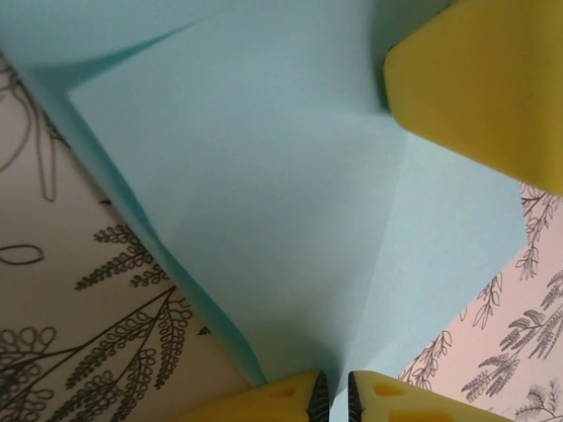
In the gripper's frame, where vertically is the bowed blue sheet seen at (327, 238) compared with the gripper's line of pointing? 1.4 inches up.
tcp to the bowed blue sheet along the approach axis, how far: Approx. 0.3 inches.
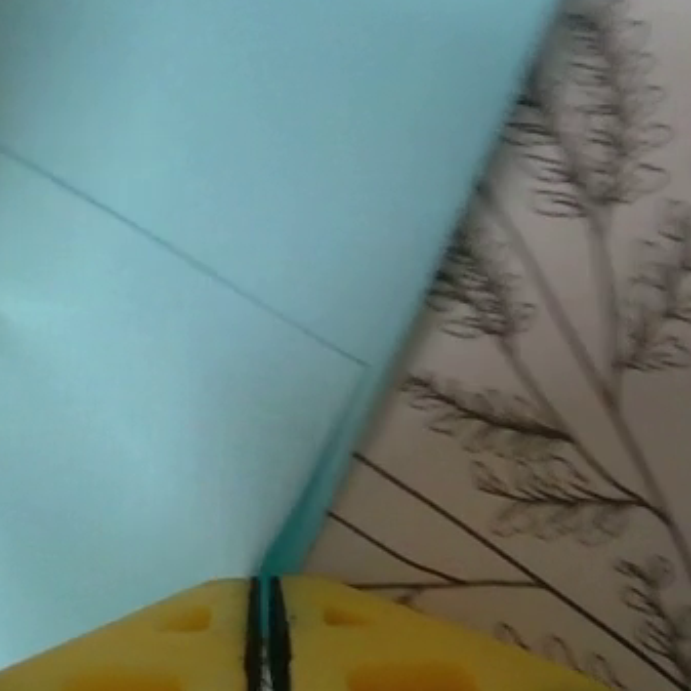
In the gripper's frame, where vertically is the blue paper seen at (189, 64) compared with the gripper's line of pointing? 2.3 inches up.
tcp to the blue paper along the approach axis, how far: Approx. 1.0 inches.
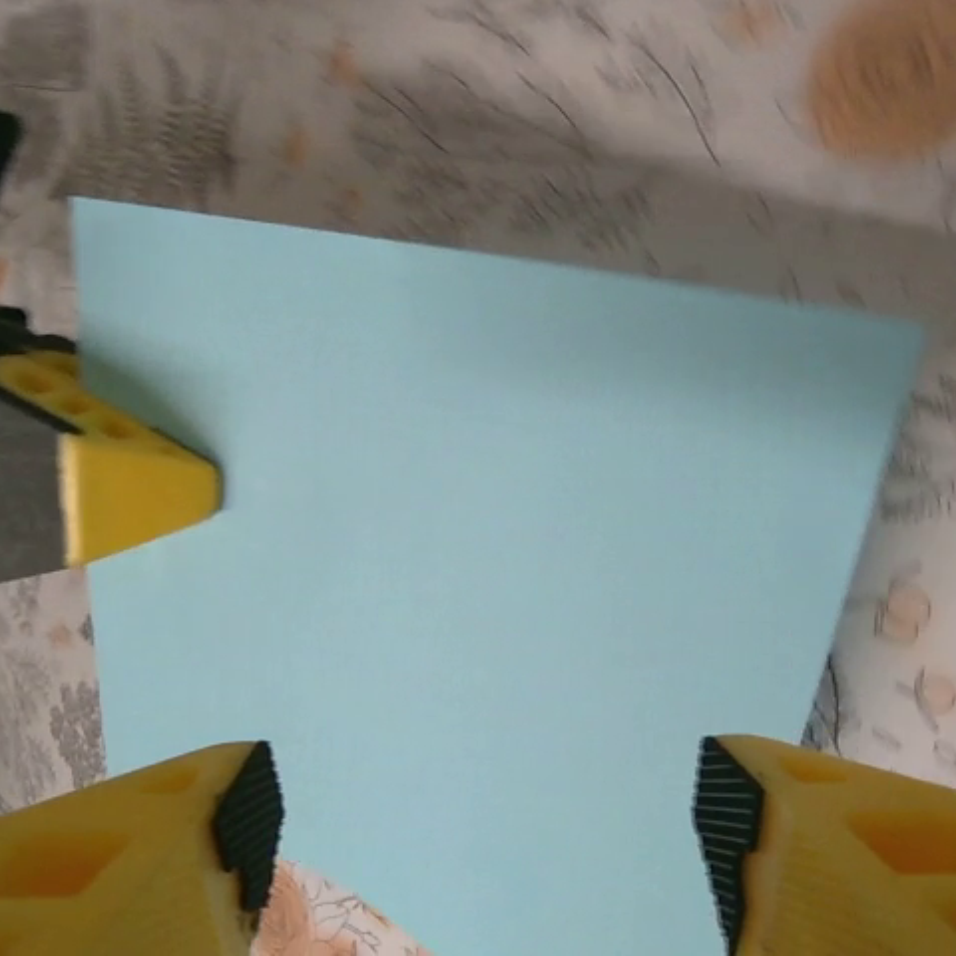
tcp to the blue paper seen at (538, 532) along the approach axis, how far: Approx. 3.4 inches.
